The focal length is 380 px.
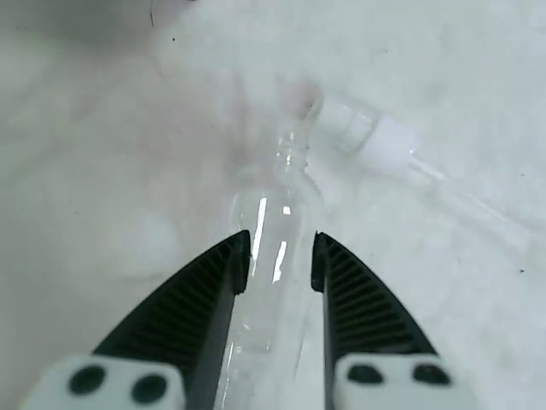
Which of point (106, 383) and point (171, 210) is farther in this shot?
point (171, 210)

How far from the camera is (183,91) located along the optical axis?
0.169 meters

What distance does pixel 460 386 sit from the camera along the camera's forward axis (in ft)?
0.239

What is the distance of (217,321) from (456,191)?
0.432 feet

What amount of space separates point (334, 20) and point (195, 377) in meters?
0.149

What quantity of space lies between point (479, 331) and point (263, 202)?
0.403ft

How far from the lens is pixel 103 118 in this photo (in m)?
0.171

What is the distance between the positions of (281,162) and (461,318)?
0.115 metres

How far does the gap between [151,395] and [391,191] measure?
0.139m

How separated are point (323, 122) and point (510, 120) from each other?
3.32 inches

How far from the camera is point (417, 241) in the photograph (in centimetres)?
18.4

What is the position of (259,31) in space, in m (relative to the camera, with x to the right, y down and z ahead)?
(-0.009, -0.075, 0.166)

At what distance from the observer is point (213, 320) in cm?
9.8

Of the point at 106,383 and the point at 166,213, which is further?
the point at 166,213

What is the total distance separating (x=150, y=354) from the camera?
0.269 ft

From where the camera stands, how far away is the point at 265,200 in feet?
0.591

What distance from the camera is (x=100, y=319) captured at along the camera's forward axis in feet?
0.610

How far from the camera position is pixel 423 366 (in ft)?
0.254

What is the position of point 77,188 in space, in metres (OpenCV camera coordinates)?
(-0.093, -0.008, 0.176)

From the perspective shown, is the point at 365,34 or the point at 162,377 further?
the point at 365,34

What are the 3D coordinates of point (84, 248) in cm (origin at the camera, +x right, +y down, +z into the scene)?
(-9.1, 2.0, 18.0)
